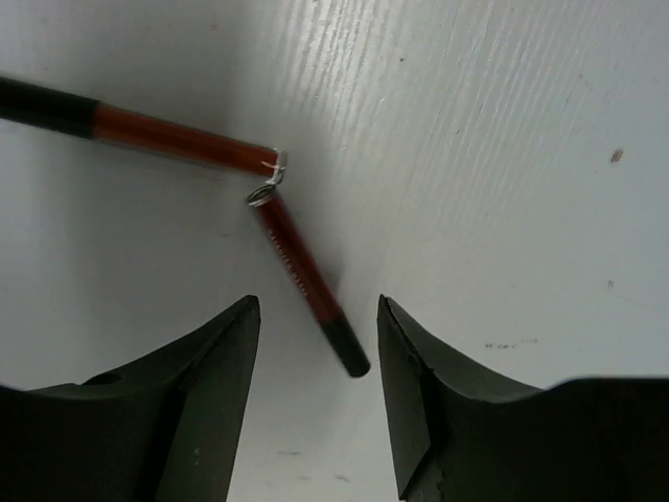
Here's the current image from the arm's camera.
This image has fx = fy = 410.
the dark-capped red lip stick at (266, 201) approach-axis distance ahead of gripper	3.5 cm.
